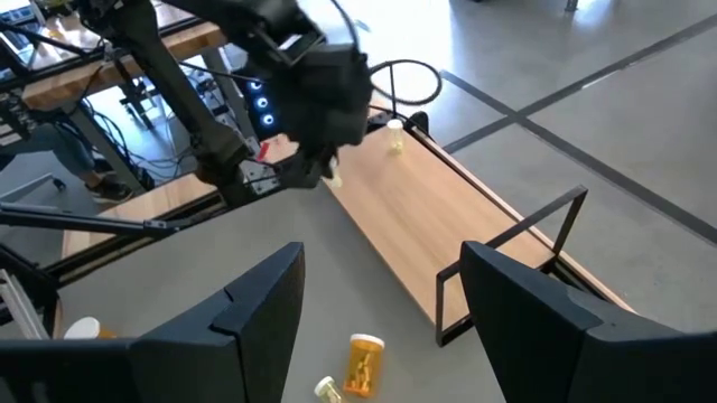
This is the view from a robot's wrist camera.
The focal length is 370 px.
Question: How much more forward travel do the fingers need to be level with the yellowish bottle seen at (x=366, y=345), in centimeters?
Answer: 27.7

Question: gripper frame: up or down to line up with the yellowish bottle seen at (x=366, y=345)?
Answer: down

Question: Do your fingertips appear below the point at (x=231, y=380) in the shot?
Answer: no

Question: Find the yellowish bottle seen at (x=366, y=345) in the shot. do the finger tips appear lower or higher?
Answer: higher

